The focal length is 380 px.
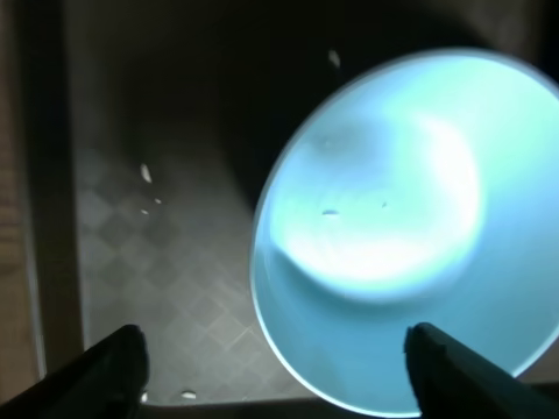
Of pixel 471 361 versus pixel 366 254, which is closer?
pixel 471 361

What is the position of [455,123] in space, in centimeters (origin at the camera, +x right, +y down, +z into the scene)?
(6.9, -3.3, 14.8)

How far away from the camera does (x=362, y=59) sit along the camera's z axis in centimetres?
14.9

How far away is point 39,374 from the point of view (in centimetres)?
15.6

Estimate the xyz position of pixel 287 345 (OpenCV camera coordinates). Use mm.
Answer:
(2, 45, 124)

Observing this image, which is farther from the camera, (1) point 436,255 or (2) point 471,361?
(1) point 436,255

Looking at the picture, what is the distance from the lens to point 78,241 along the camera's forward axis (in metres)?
0.146

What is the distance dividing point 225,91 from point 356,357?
114 mm

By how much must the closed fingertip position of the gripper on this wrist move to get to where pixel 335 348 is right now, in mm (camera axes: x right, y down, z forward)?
(24, 20, 51)

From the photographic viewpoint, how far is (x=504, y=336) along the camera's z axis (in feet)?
0.473

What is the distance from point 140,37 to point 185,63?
1.8 cm

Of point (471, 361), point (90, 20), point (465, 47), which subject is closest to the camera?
point (471, 361)

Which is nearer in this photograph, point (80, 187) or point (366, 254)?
point (80, 187)

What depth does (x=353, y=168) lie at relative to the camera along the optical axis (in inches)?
6.14

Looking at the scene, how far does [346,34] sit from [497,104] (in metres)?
0.060

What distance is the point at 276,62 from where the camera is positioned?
0.144 m

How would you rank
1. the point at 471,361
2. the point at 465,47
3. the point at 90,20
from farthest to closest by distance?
the point at 465,47, the point at 90,20, the point at 471,361

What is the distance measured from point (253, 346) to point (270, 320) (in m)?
0.056

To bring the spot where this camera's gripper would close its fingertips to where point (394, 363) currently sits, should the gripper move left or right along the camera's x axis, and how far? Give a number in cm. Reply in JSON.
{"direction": "right", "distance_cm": 4.8}

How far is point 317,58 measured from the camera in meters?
0.146

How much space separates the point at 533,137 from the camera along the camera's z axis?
130mm

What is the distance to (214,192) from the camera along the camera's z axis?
5.93 inches

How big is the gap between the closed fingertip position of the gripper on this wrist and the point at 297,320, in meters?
0.052

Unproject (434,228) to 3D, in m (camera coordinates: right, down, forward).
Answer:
(0.070, 0.009, 0.170)

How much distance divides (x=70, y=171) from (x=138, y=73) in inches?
1.75

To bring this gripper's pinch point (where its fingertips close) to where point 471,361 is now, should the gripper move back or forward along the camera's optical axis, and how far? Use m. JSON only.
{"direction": "back", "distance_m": 0.023}

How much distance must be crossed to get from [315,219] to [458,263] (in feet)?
0.229
